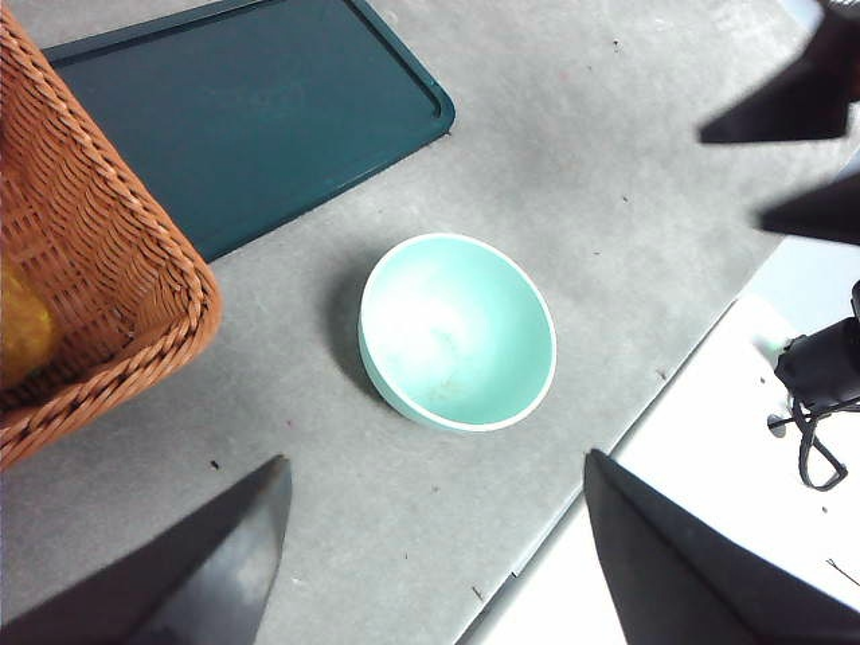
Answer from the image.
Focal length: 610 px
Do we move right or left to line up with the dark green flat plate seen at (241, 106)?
Left.

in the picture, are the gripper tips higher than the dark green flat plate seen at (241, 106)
No.

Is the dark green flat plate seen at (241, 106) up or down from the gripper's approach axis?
Up.

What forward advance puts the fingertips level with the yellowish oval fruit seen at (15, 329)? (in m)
0.141m.

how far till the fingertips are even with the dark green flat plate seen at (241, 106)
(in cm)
32.6cm.

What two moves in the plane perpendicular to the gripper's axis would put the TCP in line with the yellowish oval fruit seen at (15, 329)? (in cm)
Left 18.4cm, down 2.4cm.

